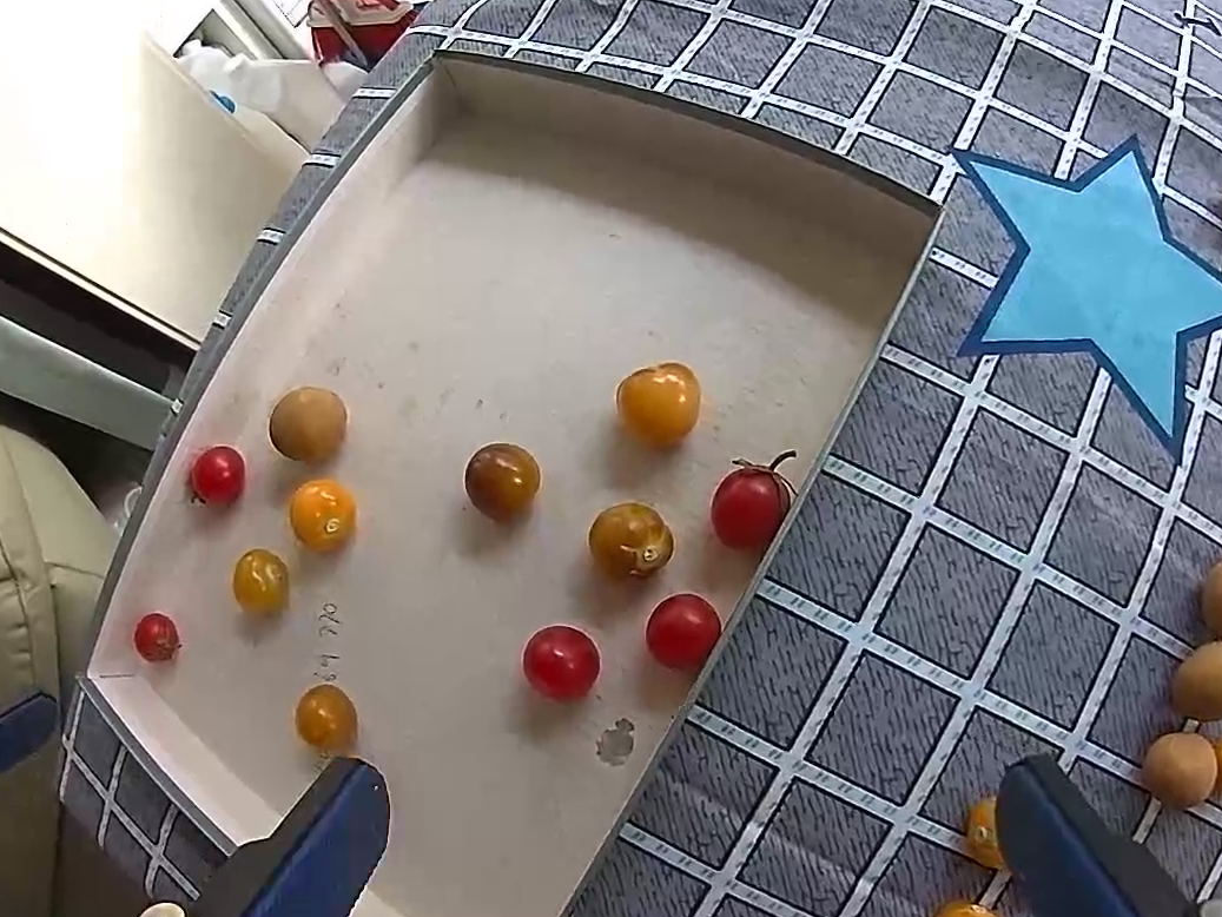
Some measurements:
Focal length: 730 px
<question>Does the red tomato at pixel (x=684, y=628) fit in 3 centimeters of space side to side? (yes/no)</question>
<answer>yes</answer>
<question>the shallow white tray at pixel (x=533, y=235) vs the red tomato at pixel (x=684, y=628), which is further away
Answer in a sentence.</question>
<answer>Given the shallow white tray at pixel (x=533, y=235) and the red tomato at pixel (x=684, y=628), the farther one from the lens is the shallow white tray.</answer>
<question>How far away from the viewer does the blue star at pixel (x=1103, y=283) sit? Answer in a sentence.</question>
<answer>Along the camera's viewing axis, the blue star at pixel (x=1103, y=283) is 21.8 centimeters out.</answer>
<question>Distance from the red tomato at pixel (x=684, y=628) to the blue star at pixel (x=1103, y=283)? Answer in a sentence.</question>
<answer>The Euclidean distance from the blue star at pixel (x=1103, y=283) to the red tomato at pixel (x=684, y=628) measures 19.3 centimeters.</answer>
